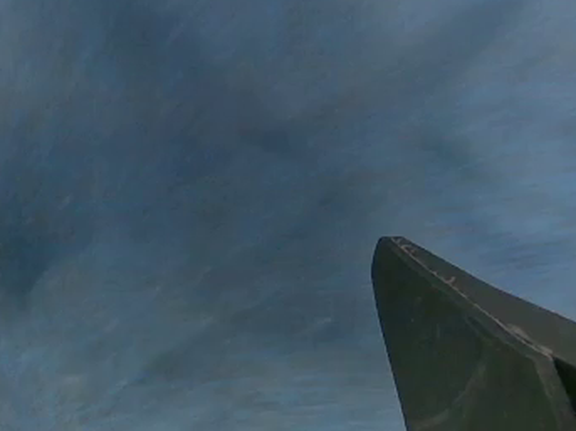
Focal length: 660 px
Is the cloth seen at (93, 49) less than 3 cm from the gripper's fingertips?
No.
